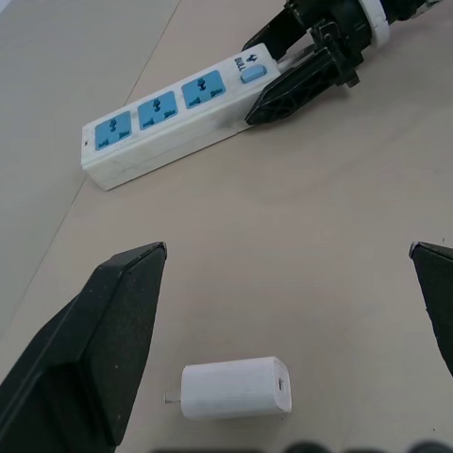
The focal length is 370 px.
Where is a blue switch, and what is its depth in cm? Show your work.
Pixel: (253, 73)
Opposite edges: (241, 78), (264, 67)
Apparent size = sqrt((264 - 241)**2 + (78 - 67)**2) = 25 px
True size ~ 2.0 cm
Depth = focal length * true size / apparent size = 370 * 2.0 / 25 = 29.6 cm
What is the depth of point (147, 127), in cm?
29.4
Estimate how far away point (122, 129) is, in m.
0.303
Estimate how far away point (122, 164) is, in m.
0.302
